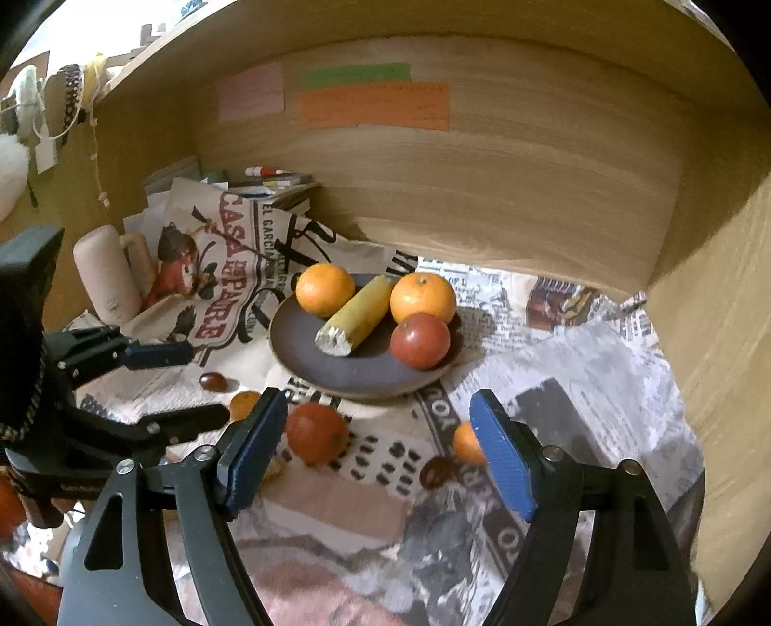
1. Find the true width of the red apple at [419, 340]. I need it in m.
~0.050 m.
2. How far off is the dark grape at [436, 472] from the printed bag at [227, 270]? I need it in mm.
~352 mm.
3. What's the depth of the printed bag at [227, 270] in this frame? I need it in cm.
~36.7 cm.
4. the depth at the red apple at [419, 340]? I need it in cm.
~24.1 cm.
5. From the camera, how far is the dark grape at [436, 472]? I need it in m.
~0.180 m.
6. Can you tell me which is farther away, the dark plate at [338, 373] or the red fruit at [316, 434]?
The dark plate.
